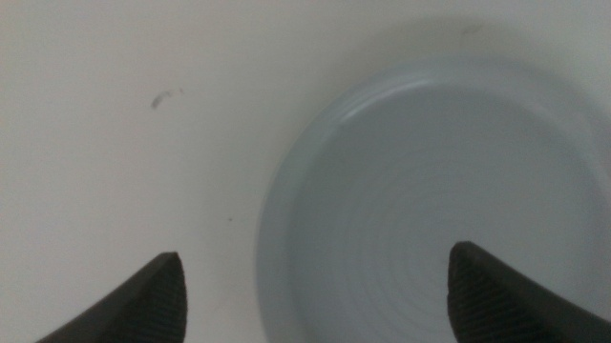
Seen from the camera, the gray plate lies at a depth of 20.9cm.
